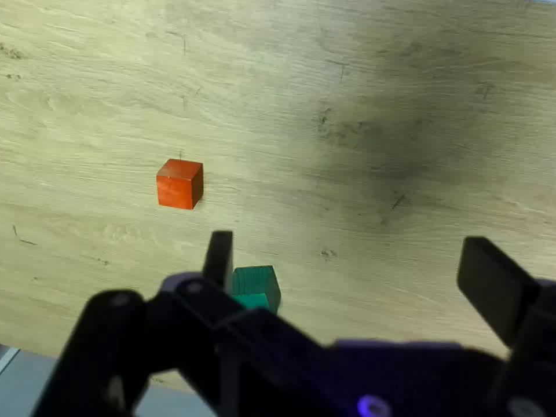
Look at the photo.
Give me the direct distance from the orange block located at (x=182, y=172) to the green block located at (x=251, y=285). Use m. -> 0.162 m.
Tell me how wide the orange block located at (x=182, y=172) is. Use m. -> 0.050 m.
distance from camera to the orange block located at (x=182, y=172), in m? -> 0.450 m.
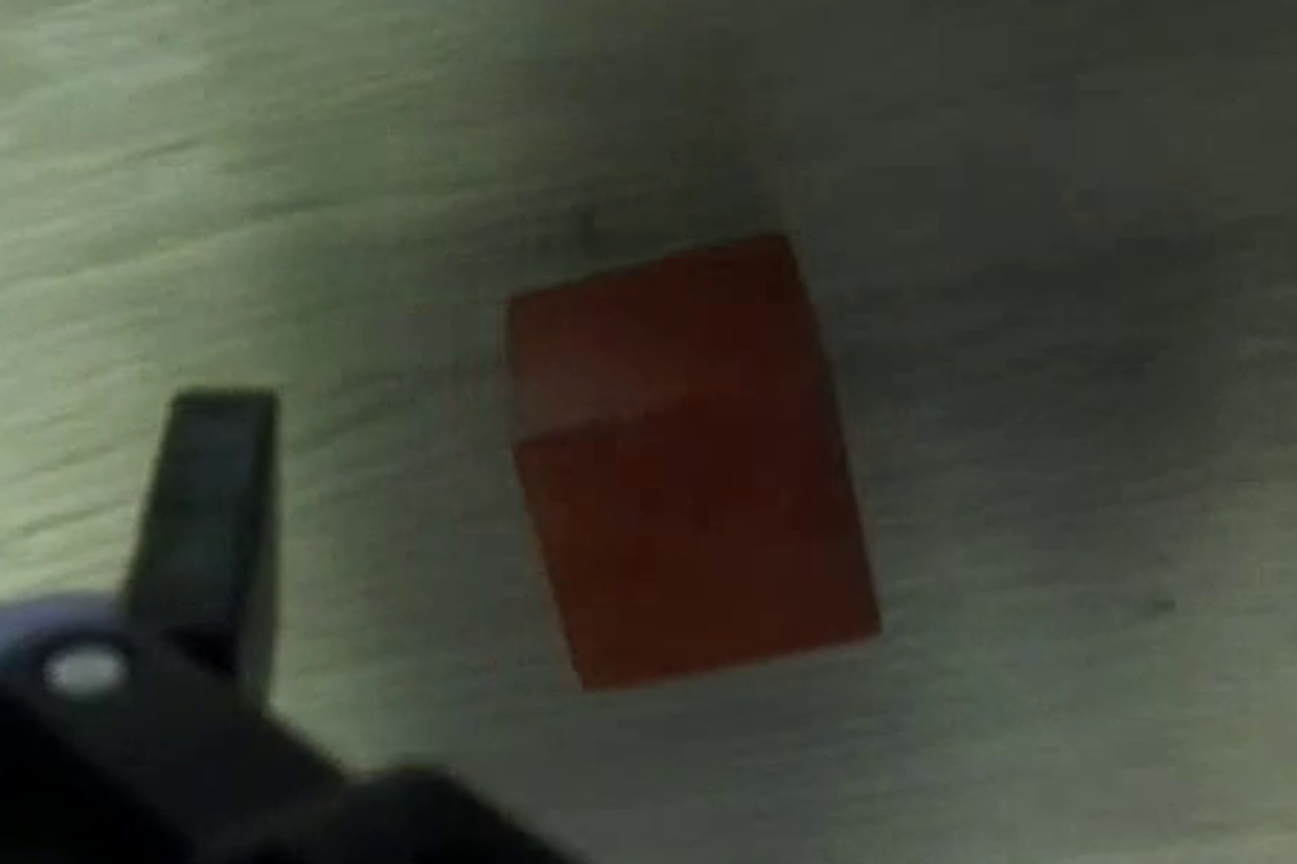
distance from camera to the orange block located at (x=687, y=486), in m? -> 0.258 m.
